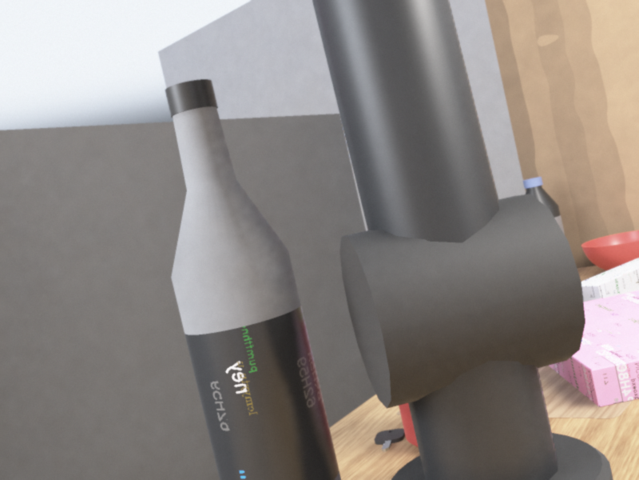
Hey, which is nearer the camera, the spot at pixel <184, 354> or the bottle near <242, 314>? the bottle near <242, 314>
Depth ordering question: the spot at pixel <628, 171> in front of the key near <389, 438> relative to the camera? no
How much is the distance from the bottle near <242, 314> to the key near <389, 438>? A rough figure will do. 25 centimetres
